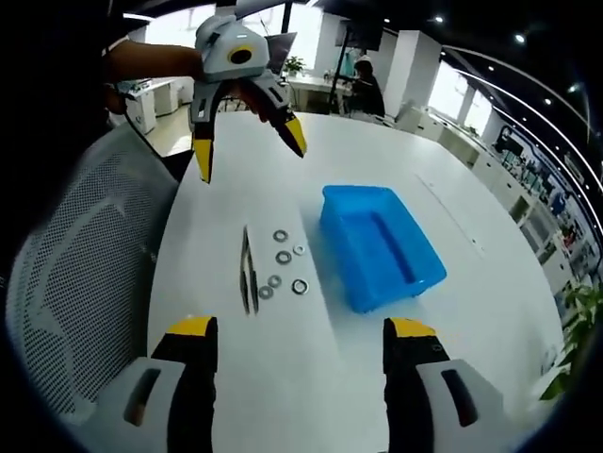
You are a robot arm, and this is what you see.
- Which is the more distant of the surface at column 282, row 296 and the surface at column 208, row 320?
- the surface at column 282, row 296
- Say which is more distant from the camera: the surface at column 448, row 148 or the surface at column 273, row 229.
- the surface at column 448, row 148
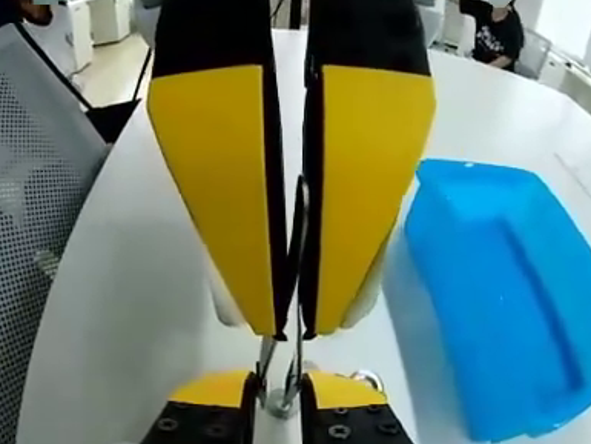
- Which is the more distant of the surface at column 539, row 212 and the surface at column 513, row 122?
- the surface at column 513, row 122
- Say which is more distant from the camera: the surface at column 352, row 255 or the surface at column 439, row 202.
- the surface at column 439, row 202
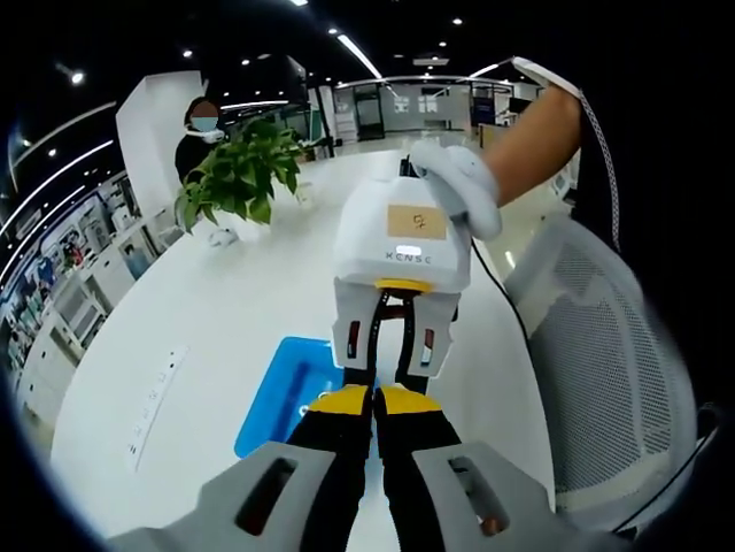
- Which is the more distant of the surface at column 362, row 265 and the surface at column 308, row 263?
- the surface at column 308, row 263
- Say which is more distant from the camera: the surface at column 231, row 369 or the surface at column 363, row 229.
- the surface at column 231, row 369
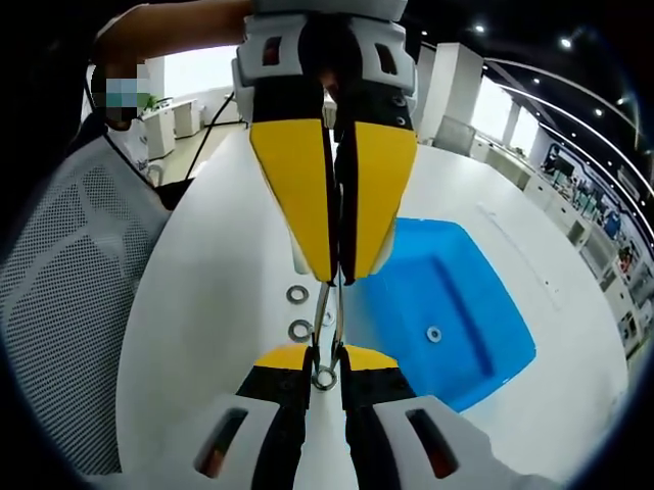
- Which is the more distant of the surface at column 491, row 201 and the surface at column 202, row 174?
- the surface at column 491, row 201
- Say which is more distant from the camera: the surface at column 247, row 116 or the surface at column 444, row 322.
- the surface at column 444, row 322
